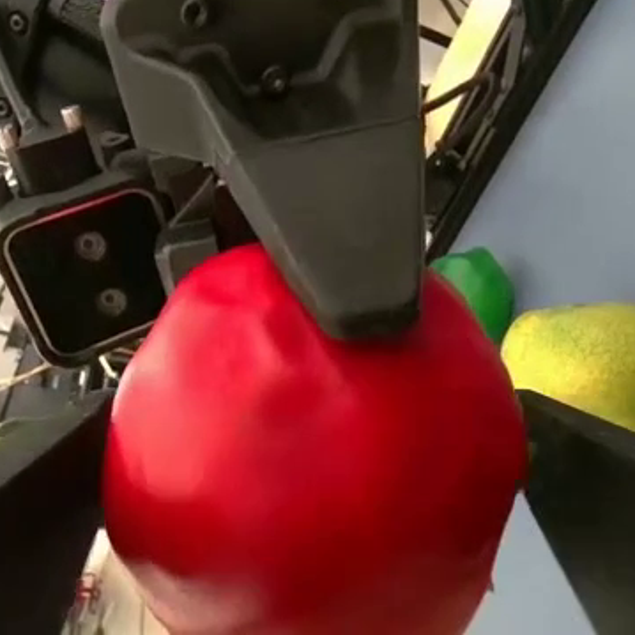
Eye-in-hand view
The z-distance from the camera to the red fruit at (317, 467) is 7 cm.
